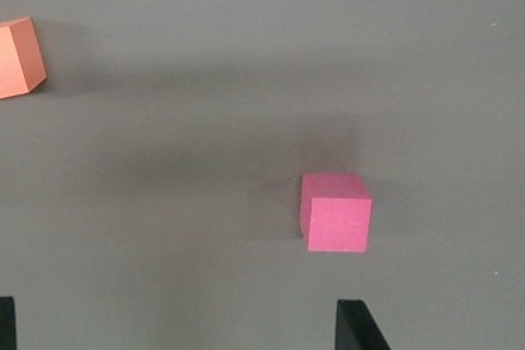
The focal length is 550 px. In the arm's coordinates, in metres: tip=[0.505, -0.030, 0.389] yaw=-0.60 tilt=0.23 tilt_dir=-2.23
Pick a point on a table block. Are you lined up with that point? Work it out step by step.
Table block: pixel (337, 204)
Where the gripper would land: (206, 43)
Offset right in the picture ≈ 0.125 m
Offset up in the picture ≈ -0.146 m
Picture right, in the arm's axes = (cos(yaw), sin(yaw)) = (cos(-0.60), sin(-0.60)) = (0.825, -0.565)
Picture up, in the arm's axes = (-sin(yaw), cos(yaw)) = (0.565, 0.825)
Move = offset right × picture right + offset up × picture up = 0.125 × (0.825, -0.565) + (-0.146) × (0.565, 0.825) = (0.021, -0.191) m
Goal = tip + move = (0.505, -0.030) + (0.021, -0.191) = (0.526, -0.221) m
Distance to move = √(0.021² + (-0.191)²) = 0.192 m
Lined up (within 0.02 m)? 0.192 ≥ 0.02, so no
